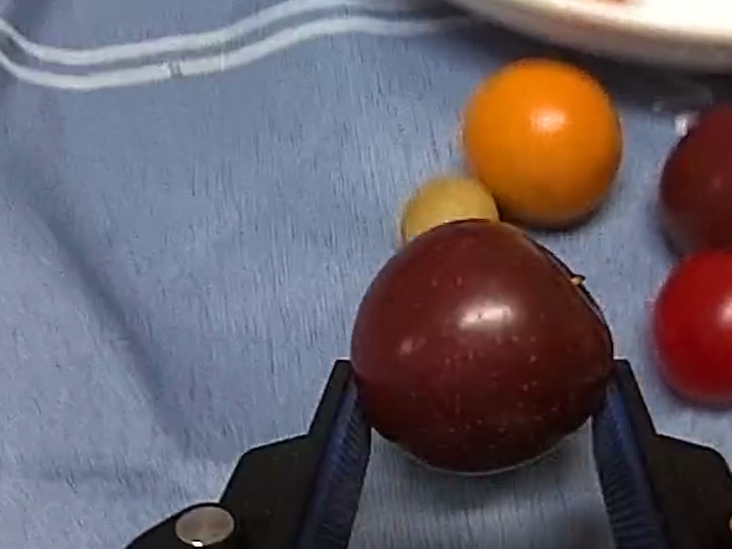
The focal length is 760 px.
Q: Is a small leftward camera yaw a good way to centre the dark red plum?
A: No.
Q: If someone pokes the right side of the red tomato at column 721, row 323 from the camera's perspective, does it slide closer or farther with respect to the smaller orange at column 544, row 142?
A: Closer.
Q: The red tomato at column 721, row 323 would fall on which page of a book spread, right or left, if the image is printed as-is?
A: Right.
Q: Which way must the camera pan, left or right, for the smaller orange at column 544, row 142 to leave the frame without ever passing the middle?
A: Left.
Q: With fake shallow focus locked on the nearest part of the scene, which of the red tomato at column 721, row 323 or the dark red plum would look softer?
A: The red tomato.
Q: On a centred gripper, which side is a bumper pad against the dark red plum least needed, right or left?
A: Left.
